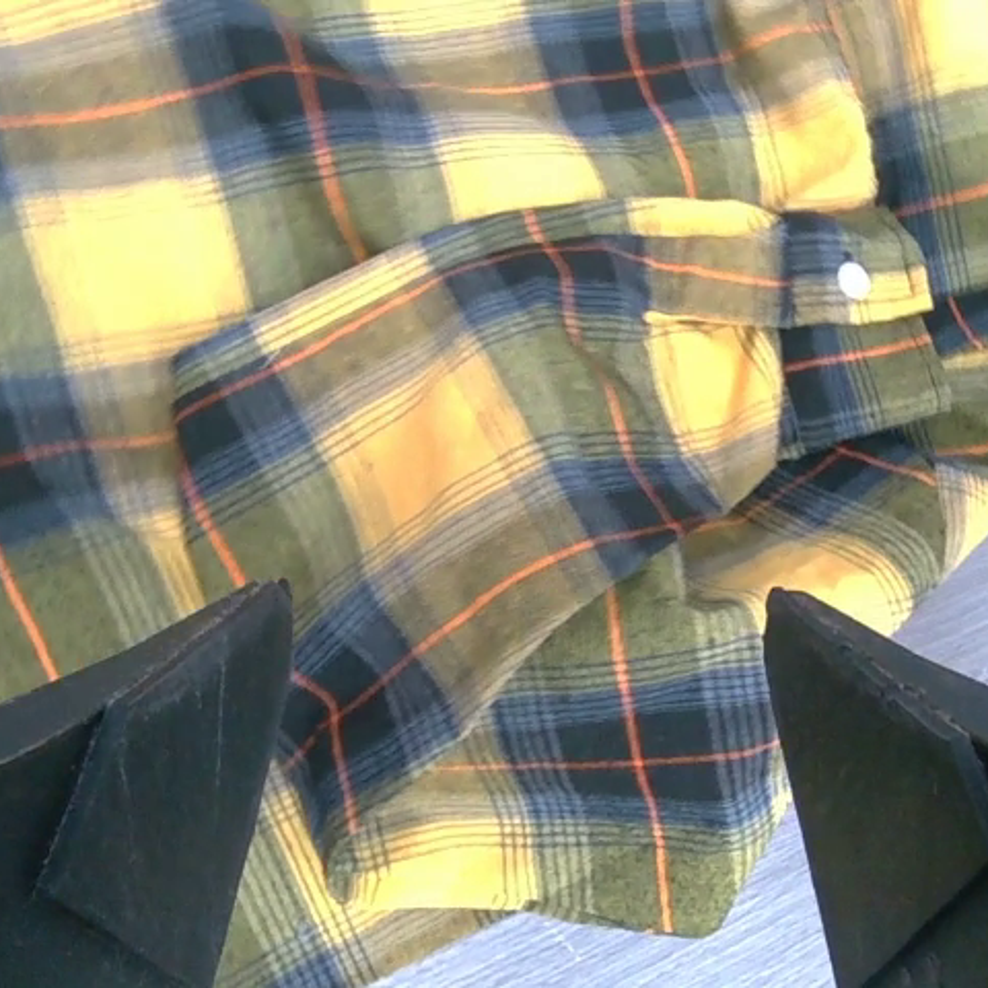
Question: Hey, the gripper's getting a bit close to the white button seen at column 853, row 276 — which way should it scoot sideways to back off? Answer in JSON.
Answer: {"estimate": "left"}

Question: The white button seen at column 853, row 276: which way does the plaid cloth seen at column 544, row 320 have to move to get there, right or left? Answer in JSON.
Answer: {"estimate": "right"}

